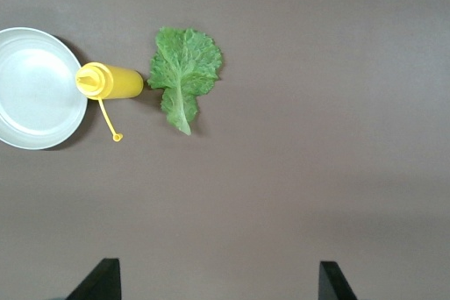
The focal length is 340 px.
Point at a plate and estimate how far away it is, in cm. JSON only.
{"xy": [27, 100], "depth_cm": 57.5}
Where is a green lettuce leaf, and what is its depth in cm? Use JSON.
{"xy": [187, 60], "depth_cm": 55.1}
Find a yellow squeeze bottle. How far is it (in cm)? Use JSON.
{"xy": [99, 82], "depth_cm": 42.5}
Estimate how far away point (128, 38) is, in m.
0.561
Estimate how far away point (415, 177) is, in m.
0.589
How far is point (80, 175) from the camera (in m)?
0.602
